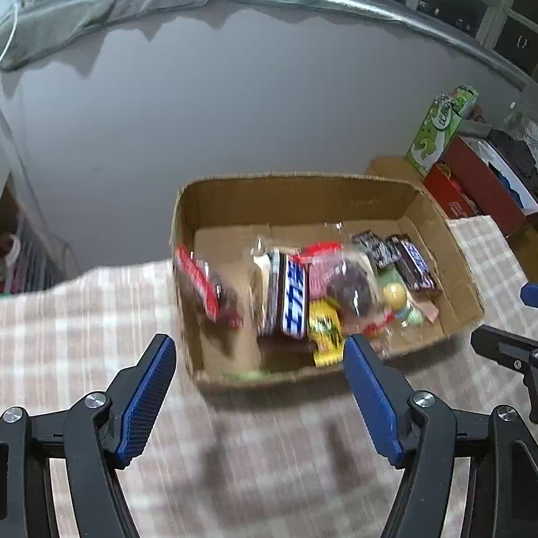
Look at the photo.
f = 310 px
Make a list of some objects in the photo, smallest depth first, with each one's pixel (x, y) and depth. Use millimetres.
- brown snack bar: [281, 300]; 199 mm
- red snack package: [218, 301]; 203 mm
- yellow candy packet: [324, 327]; 207 mm
- yellow candy ball: [395, 294]; 262 mm
- brown snack bar: [416, 274]; 275 mm
- cardboard box: [220, 220]; 292 mm
- green milk carton: [442, 120]; 695 mm
- red box: [439, 181]; 746 mm

